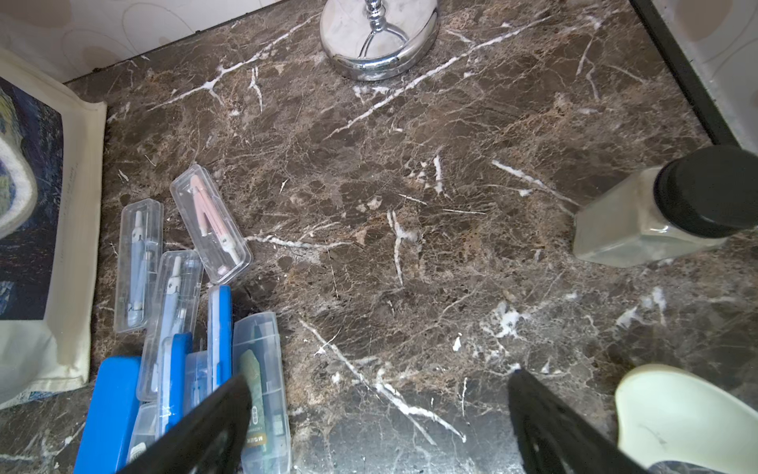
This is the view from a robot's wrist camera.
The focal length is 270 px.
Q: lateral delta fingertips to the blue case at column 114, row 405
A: Left 25.9 cm.
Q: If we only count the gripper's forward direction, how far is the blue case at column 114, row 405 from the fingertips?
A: Approximately 9.8 cm.
